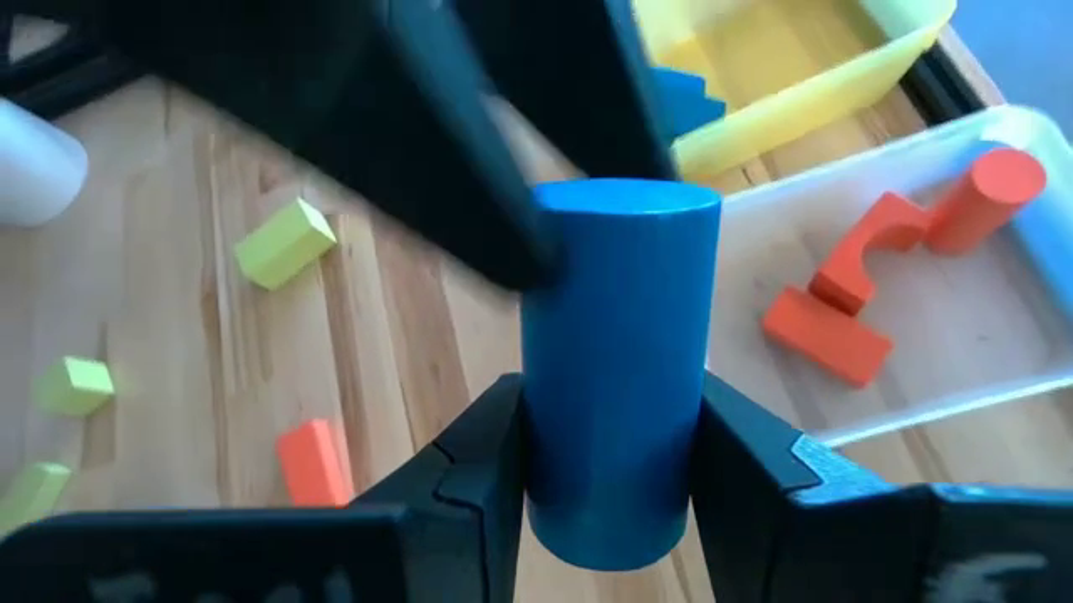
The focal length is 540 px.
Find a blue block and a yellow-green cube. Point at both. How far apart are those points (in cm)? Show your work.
Blue block: at (616, 324), depth: about 7.5 cm
Yellow-green cube: at (292, 240), depth: about 37.7 cm
Difference across the image: about 19.3 cm
Depth difference = 37.7 - 7.5 = 30.2 cm
Total distance = sqrt(difference across the image^2 + depth difference^2) = sqrt(19.3^2 + 30.2^2) = 35.8 cm
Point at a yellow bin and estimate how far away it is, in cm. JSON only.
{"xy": [798, 59], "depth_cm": 35.9}
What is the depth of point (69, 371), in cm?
38.4
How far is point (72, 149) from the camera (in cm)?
48.1
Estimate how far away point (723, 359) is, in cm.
31.7
